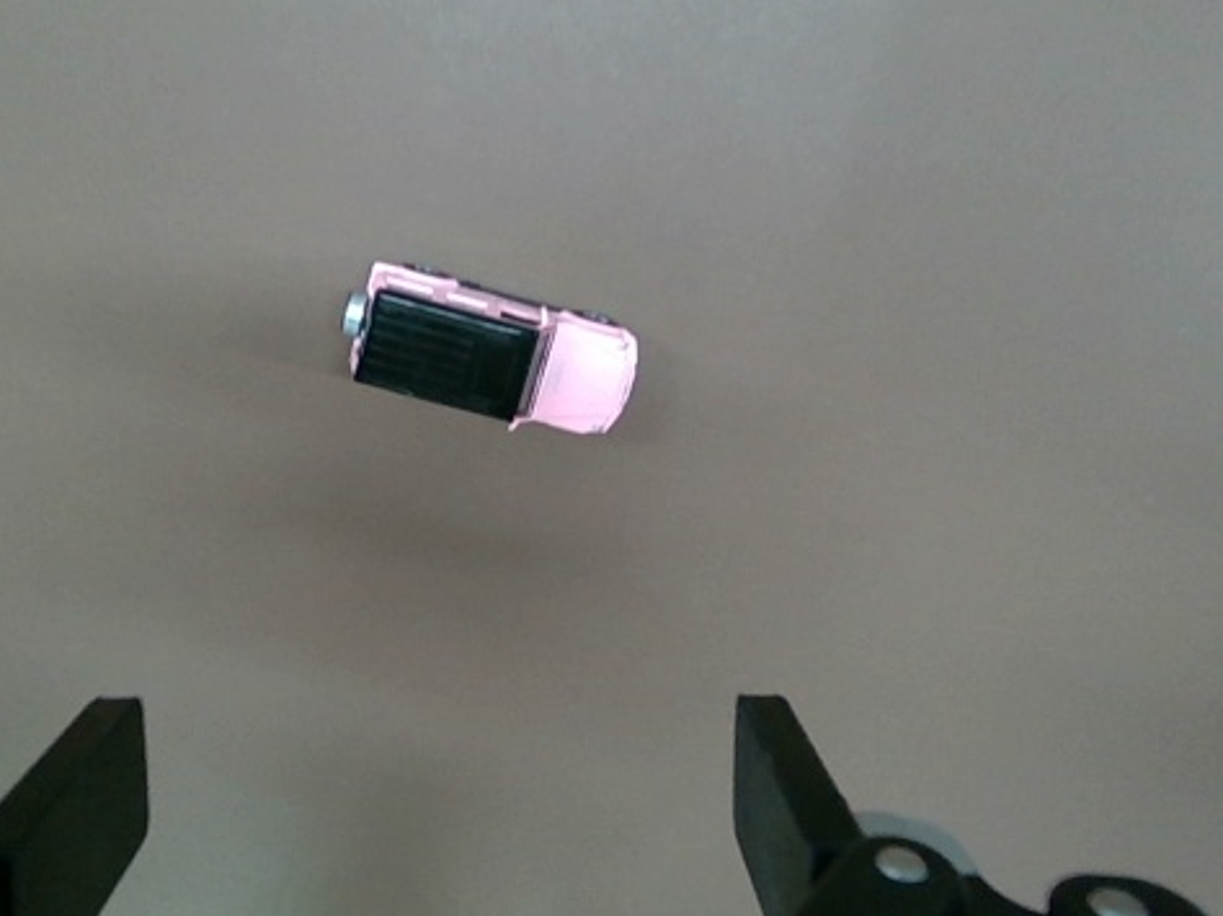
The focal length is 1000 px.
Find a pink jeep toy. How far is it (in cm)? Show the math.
Location: (437, 336)
Edge pixels: (343, 312), (627, 390)
Span in the image = √((627 - 343)² + (390 - 312)²) = 295 px
Actual span ≈ 13.0 cm
Distance from the camera = focal length · actual span / span in the image = 1000 · 13.0 / 295 = 44.1 cm
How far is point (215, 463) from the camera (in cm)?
47.8
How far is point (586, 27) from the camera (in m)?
0.441
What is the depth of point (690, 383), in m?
0.476
